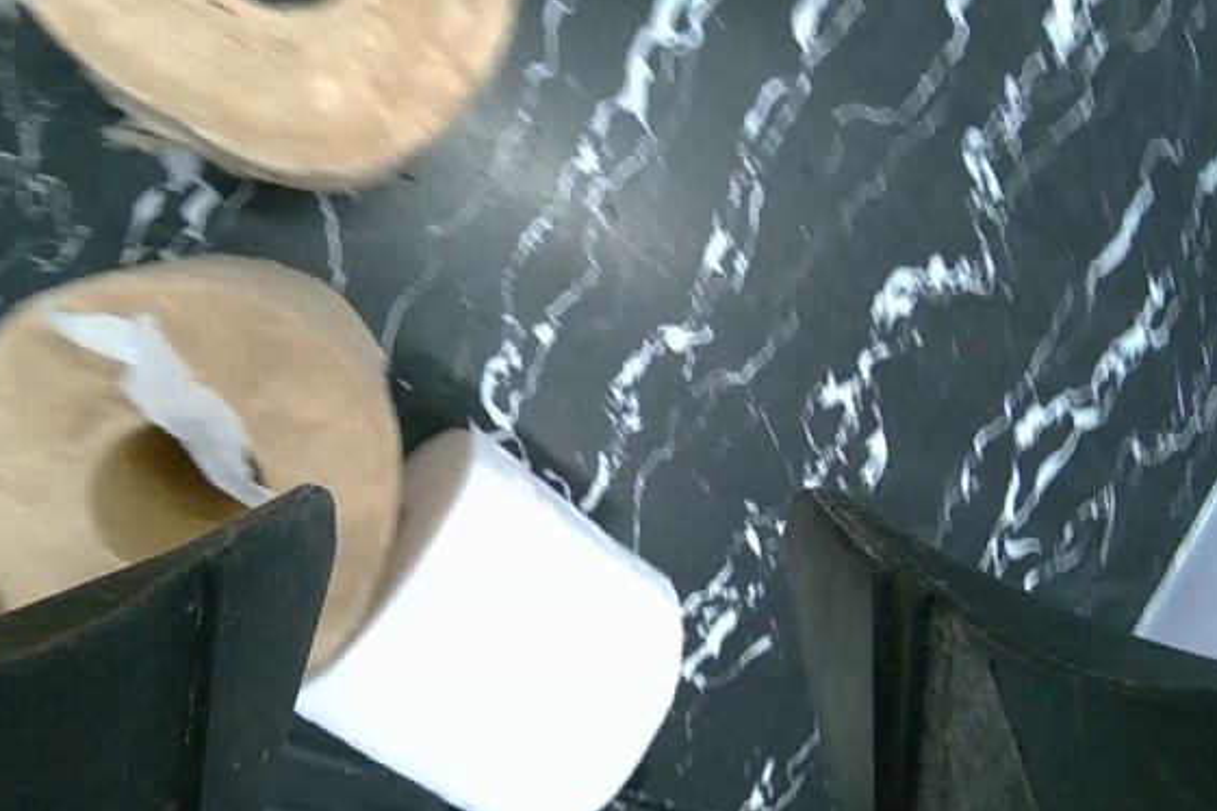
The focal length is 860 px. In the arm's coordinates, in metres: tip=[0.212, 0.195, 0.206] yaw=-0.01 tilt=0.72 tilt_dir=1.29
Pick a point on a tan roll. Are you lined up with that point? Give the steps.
Tan roll: pixel (48, 484)
Where the gripper would land if lowered straight down: (459, 360)
Error right in the picture ≈ -0.107 m
Error up in the picture ≈ -0.012 m
Picture right, in the arm's axes = (cos(yaw), sin(yaw)) = (cos(-0.01), sin(-0.01)) = (1.000, -0.010)
Picture up, in the arm's axes = (-sin(yaw), cos(yaw)) = (0.010, 1.000)
Move = error right · picture right + error up · picture up = -0.107 · (1.000, -0.010) + (-0.012) · (0.010, 1.000) = (-0.107, -0.011) m
Goal = tip + move = (0.212, 0.195) + (-0.107, -0.011) = (0.105, 0.184) m
Distance to move = √((-0.107)² + (-0.011)²) = 0.108 m
Lined up (within 0.02 m)? 0.108 ≥ 0.02, so no
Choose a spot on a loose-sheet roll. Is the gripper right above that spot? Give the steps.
Loose-sheet roll: pixel (510, 679)
Where the gripper would land if lowered straight down: (459, 360)
Error right in the picture ≈ 0.004 m
Error up in the picture ≈ -0.083 m
Picture right, in the arm's axes = (cos(yaw), sin(yaw)) = (cos(-0.01), sin(-0.01)) = (1.000, -0.010)
Picture up, in the arm's axes = (-sin(yaw), cos(yaw)) = (0.010, 1.000)
Move = error right · picture right + error up · picture up = 0.004 · (1.000, -0.010) + (-0.083) · (0.010, 1.000) = (0.003, -0.083) m
Goal = tip + move = (0.212, 0.195) + (0.003, -0.083) = (0.215, 0.112) m
Distance to move = √(0.003² + (-0.083)²) = 0.083 m
Lined up (within 0.02 m)? 0.083 ≥ 0.02, so no
